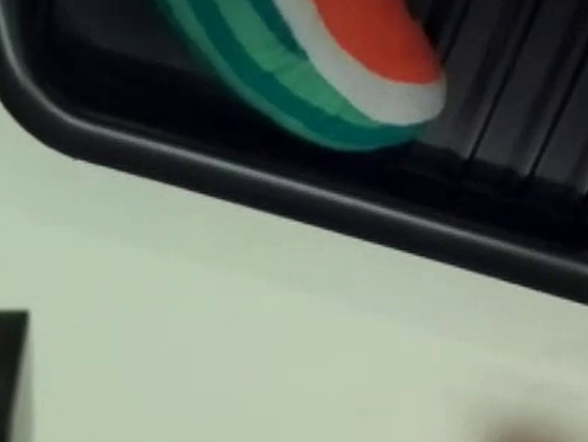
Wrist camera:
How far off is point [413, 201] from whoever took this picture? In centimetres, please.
29.2 centimetres, roughly.
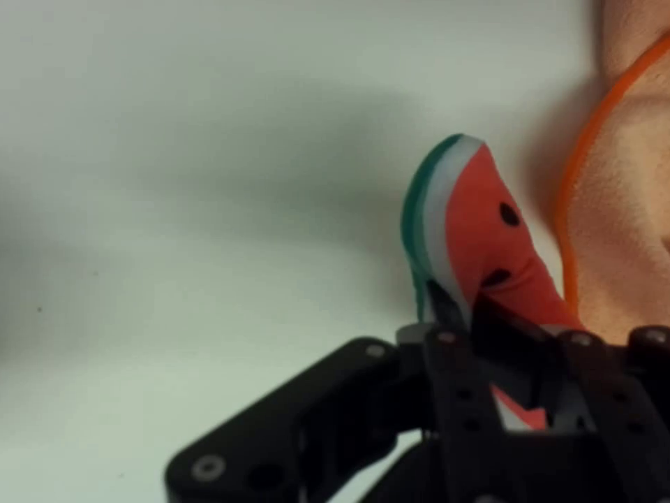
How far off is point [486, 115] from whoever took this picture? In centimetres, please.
21.8 centimetres, roughly.
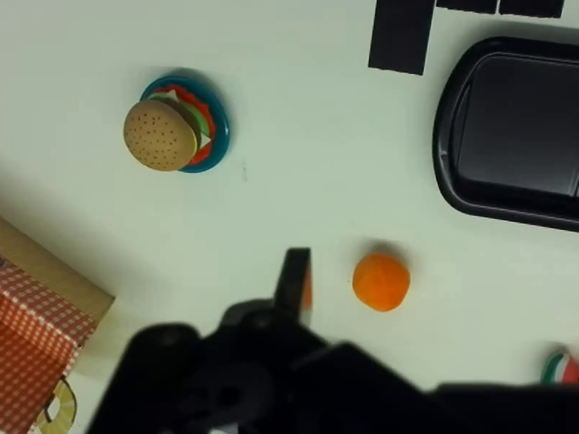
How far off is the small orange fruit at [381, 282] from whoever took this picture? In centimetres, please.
50.2 centimetres, roughly.
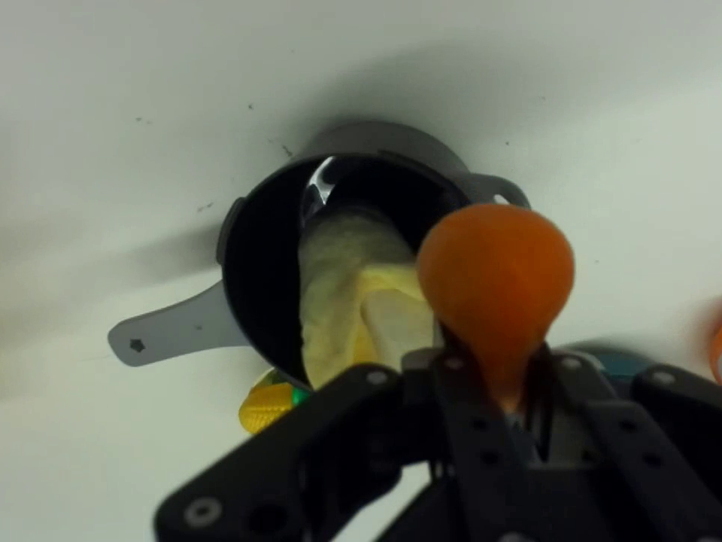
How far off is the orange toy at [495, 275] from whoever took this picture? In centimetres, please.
13.4 centimetres, roughly.
